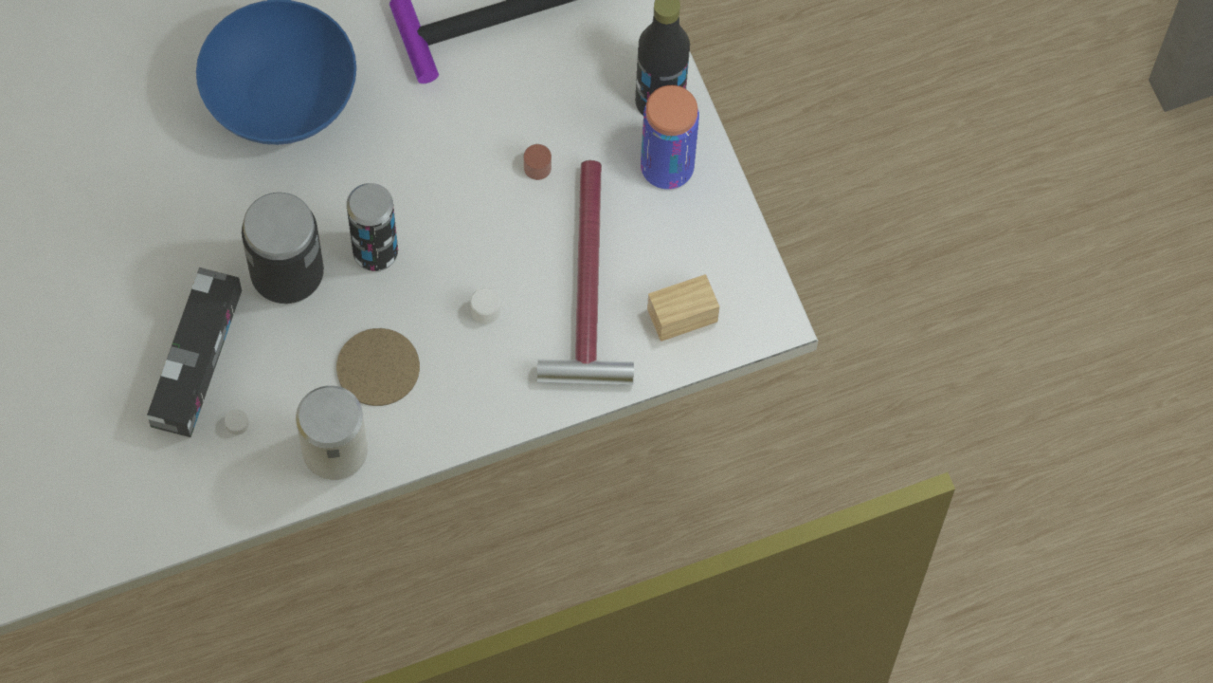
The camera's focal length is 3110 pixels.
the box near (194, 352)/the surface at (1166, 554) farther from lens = the surface at (1166, 554)
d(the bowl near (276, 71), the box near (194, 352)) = 1.3 feet
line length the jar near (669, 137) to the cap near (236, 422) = 1.9 feet
